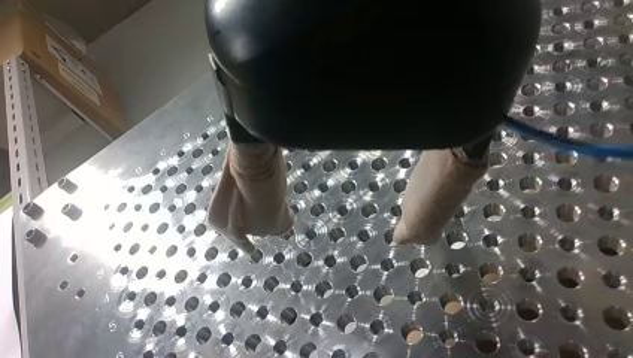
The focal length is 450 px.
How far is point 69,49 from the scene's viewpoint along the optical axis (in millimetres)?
1631

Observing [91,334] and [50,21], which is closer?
[91,334]

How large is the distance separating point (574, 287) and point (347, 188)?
4.35 inches

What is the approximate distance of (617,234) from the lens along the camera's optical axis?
6.84 inches

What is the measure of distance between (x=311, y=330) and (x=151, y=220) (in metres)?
0.135

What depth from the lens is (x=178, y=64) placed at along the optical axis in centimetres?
179.0

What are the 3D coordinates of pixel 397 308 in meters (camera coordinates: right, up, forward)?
(0.032, -0.048, 0.190)

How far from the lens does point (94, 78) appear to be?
1671 millimetres

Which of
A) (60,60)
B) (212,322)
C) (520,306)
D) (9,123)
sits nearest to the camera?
(520,306)

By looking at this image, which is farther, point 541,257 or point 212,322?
point 212,322

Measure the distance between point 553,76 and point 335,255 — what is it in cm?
14.0

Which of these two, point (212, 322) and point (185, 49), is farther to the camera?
point (185, 49)

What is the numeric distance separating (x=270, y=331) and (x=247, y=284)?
30 mm

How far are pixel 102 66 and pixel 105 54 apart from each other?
0.094 metres

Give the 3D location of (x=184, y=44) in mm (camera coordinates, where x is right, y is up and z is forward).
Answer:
(-566, 616, 1876)

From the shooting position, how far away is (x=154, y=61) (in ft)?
6.166

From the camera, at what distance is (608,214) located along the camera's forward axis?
180 mm

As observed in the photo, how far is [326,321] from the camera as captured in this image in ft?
0.653

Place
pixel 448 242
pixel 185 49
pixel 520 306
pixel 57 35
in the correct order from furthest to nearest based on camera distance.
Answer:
1. pixel 185 49
2. pixel 57 35
3. pixel 448 242
4. pixel 520 306

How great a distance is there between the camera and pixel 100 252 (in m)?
0.280

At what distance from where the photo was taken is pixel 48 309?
0.883 ft

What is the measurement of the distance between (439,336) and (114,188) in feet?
0.778

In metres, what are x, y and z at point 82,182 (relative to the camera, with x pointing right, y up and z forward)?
(-0.173, 0.008, 0.329)
